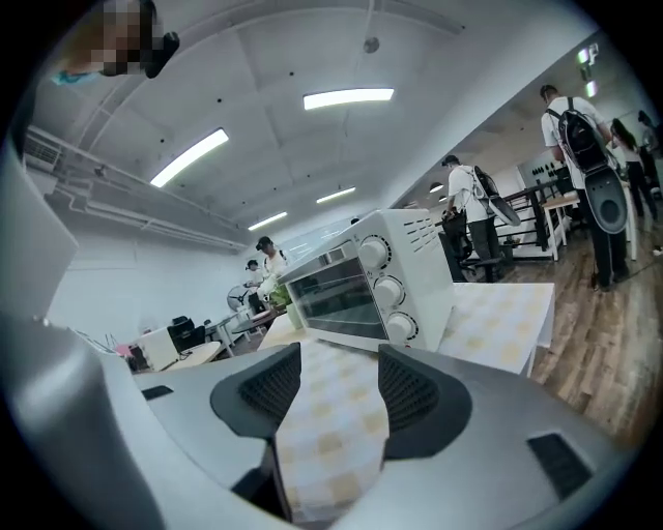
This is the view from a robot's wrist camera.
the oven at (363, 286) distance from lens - 11 in
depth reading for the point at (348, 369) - 13 in
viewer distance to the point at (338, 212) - 227 in
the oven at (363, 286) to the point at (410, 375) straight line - 9 in
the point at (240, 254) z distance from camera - 225 in
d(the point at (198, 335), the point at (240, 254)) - 196 in
